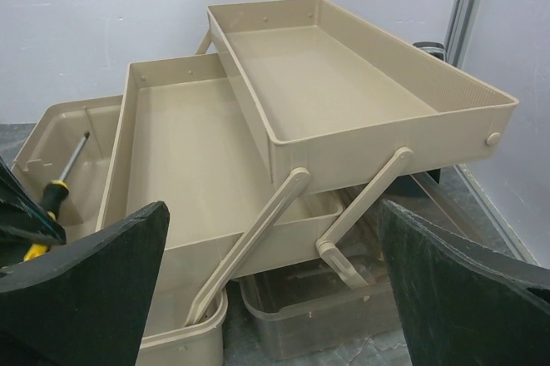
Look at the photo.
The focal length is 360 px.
Input: Is the gripper going to be short of the screwdriver @ 56,190 even after moving 22cm in the direction it points?
1) Yes 2) No
Output: 2
Input: What lateral correction lines the TCP up with the screwdriver @ 56,190?
1) left 20.3cm 2) right 20.3cm
Output: 1
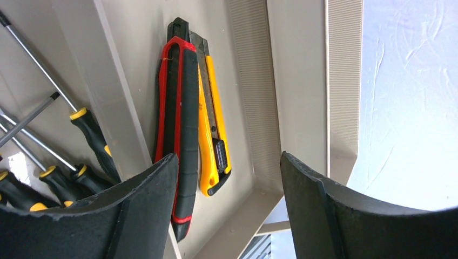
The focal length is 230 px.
Input: Is the gripper going to be short of the bright metal shaft @ 37,59 even after moving 14cm in the direction it points?
1) Yes 2) No
Output: 2
Input: What lateral correction lines the TCP up with the bright metal shaft @ 37,59?
1) left 17.5cm 2) right 17.5cm
Output: 1
